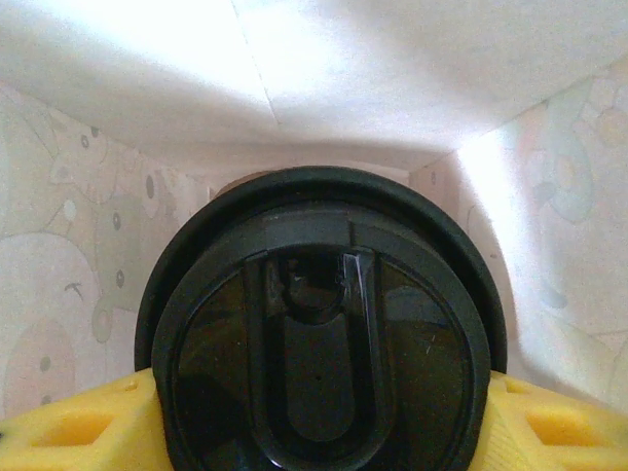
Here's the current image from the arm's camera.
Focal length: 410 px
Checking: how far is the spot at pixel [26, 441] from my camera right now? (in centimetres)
6.5

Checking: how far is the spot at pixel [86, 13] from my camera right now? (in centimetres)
6.8

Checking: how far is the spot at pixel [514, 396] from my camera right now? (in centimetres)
7.7

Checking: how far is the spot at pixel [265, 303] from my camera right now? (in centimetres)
7.9

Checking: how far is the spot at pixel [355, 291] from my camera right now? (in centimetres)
7.8

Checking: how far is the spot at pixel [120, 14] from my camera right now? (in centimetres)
6.7

